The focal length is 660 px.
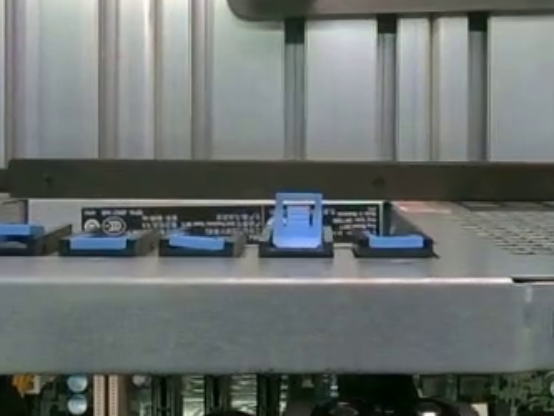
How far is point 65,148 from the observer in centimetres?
28.8

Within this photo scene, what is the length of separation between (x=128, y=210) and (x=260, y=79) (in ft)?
0.25

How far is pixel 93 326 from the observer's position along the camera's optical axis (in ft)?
0.38

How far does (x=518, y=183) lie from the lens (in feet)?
0.86

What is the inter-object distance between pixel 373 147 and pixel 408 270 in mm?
166

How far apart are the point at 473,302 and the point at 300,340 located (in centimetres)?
3.1

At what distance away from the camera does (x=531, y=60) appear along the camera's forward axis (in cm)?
27.5

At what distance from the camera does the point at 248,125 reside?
28.3cm

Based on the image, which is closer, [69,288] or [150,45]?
[69,288]

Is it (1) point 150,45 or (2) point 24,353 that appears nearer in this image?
(2) point 24,353

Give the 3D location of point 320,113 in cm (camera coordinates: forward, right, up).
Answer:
(28.2, 1.9, 4.1)

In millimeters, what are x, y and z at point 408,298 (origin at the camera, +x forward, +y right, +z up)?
(114, 23, -16)

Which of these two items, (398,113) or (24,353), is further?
(398,113)

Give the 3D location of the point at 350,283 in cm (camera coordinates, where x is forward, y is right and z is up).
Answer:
(11.4, 1.3, -1.3)

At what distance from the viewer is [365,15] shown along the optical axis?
0.28m

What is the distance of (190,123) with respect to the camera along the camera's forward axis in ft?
0.93

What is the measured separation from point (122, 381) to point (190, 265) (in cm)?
15.6

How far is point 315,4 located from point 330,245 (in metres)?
0.16

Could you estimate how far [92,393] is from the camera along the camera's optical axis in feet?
0.89

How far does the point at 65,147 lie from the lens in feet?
0.94

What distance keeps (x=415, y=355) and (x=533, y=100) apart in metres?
0.20
